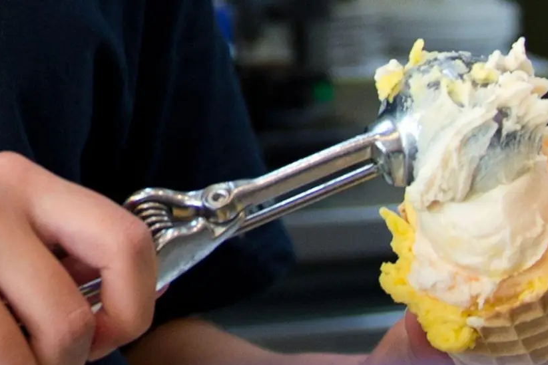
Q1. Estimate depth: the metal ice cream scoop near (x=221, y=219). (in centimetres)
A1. About 45.7 cm from the camera.

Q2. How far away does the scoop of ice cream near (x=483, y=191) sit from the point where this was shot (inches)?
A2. Roughly 19.7 in.

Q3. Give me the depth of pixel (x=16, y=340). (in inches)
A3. It's 16.5 in away.

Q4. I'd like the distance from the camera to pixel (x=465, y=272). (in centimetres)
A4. Looks like 50.9 cm.

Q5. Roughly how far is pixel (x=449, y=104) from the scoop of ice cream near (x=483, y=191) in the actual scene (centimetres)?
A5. It comes to 3.2 cm.

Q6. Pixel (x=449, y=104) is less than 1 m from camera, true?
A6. yes

